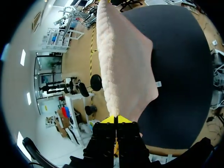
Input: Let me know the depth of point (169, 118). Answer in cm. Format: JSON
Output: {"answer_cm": 32.8}
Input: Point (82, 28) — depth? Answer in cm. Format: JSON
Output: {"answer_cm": 203.5}
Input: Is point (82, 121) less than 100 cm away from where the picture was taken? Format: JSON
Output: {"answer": false}
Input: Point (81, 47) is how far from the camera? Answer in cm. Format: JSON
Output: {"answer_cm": 206.0}
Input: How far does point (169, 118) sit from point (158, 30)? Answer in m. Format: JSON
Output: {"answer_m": 0.546}
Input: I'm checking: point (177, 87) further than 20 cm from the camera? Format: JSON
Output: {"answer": true}
